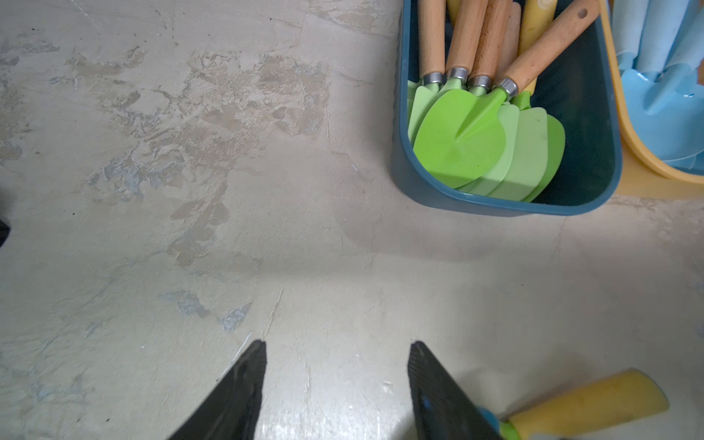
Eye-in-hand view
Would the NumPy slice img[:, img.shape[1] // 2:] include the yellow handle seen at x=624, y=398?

Yes

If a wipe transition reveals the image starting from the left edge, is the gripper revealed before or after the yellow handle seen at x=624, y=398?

Before

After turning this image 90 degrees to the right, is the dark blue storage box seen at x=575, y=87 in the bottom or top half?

Bottom

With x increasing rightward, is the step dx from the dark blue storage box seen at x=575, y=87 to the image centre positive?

No

